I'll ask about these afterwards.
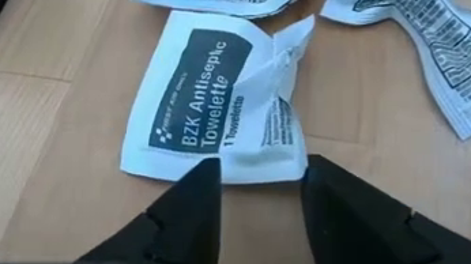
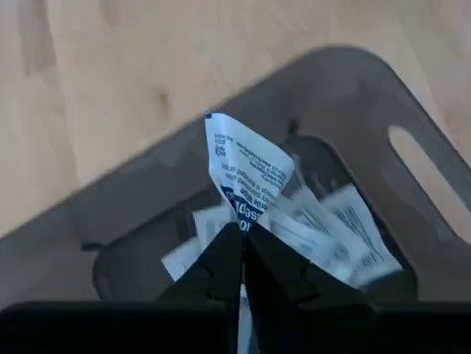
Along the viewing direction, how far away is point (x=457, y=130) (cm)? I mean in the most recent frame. around 19.5 centimetres
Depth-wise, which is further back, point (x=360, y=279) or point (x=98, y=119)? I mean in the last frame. point (x=98, y=119)
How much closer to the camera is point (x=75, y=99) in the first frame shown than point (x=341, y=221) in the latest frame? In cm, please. 4.6 centimetres
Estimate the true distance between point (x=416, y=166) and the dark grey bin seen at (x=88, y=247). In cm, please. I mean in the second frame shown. around 21.1 centimetres
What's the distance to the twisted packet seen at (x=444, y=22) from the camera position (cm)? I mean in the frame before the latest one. around 11.8 centimetres
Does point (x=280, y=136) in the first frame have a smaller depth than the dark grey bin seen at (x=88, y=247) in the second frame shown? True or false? true
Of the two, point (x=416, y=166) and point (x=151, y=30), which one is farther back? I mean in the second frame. point (x=151, y=30)
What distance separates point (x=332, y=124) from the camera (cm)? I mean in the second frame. around 20.3 centimetres
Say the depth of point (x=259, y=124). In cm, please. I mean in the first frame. around 11.0 centimetres
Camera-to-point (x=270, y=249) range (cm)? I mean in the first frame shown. around 11.0 centimetres
